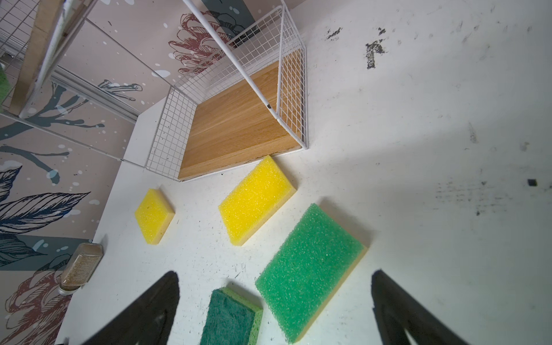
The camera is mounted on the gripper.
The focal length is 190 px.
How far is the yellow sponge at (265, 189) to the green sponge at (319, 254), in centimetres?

~10.7 centimetres

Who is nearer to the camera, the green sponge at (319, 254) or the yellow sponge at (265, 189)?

The green sponge

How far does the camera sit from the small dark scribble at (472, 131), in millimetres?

~185 millimetres

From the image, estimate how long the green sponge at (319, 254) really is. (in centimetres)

~11.2 centimetres

